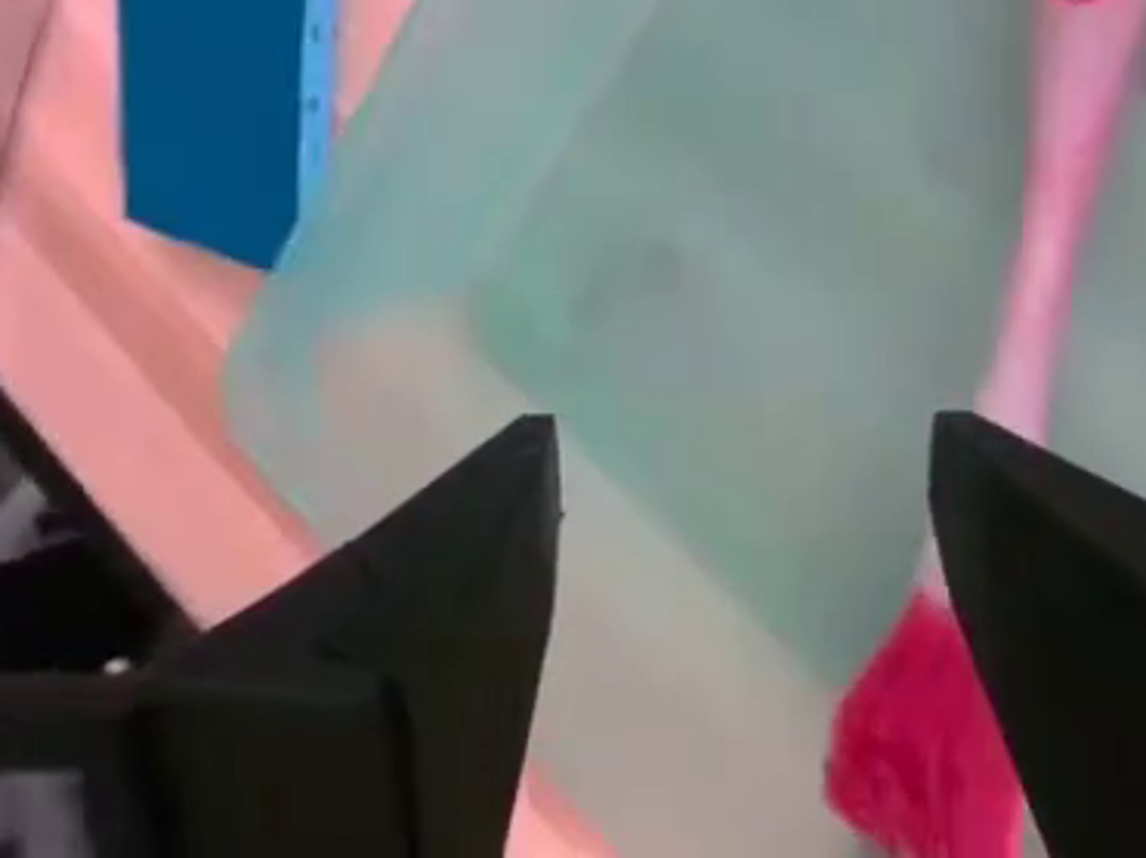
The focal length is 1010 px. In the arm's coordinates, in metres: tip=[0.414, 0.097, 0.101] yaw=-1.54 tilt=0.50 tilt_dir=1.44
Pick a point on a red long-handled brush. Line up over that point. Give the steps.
Red long-handled brush: pixel (1045, 211)
Where the gripper would land: (974, 263)
Offset right in the image: about 0.012 m
Offset up in the image: about 0.012 m
Image right, in the arm's axes = (cos(yaw), sin(yaw)) = (cos(-1.54), sin(-1.54)) = (0.031, -1.000)
Image up, in the arm's axes = (-sin(yaw), cos(yaw)) = (1.000, 0.031)
Move = offset right * image right + offset up * image up = 0.012 * (0.031, -1.000) + 0.012 * (1.000, 0.031) = (0.012, -0.012) m
Target = tip + move = (0.414, 0.097) + (0.012, -0.012) = (0.426, 0.085) m
Length of the move = sqrt(0.012^2 + (-0.012)^2) = 0.017 m
Lined up before the move (within 0.02 m)? 0.017 < 0.02, so yes
